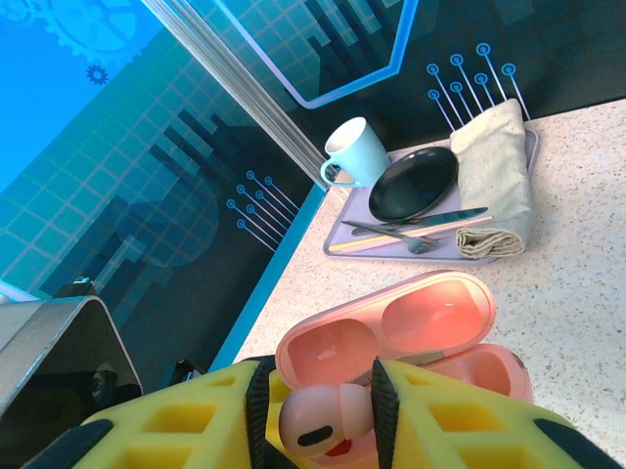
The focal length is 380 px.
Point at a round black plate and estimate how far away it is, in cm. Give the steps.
Position in the image: (416, 181)
Edges: (370, 212), (455, 158)
Span in the image = √((455 - 370)² + (212 - 158)²) = 101 px
True span ≈ 14.8 cm
Depth = focal length × true span / span in the image = 380 × 14.8 / 101 = 55.7 cm
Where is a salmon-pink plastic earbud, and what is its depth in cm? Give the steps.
Position in the image: (323, 415)
Edges: (279, 425), (372, 412)
Span in the image = √((372 - 279)² + (425 - 412)²) = 94 px
True span ≈ 2.0 cm
Depth = focal length × true span / span in the image = 380 × 2.0 / 94 = 8.1 cm
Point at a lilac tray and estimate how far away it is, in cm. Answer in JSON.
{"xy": [355, 209], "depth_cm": 66.6}
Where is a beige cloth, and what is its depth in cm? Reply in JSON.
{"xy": [487, 147], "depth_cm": 51.1}
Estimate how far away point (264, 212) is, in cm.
78.5
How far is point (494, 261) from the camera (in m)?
0.436
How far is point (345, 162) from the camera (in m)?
0.638
